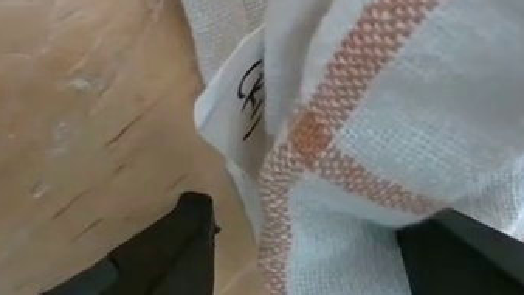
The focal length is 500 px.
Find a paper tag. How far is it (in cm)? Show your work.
Pixel: (231, 98)
Edges: (195, 105), (263, 102)
Apparent span = √((263 - 195)² + (105 - 102)²) = 68 px
Real span ≈ 1.4 cm
Distance from the camera = focal length · real span / apparent span = 500 · 1.4 / 68 = 10.3 cm
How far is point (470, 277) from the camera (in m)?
0.075
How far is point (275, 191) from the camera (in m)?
0.094
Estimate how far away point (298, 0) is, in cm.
9.1
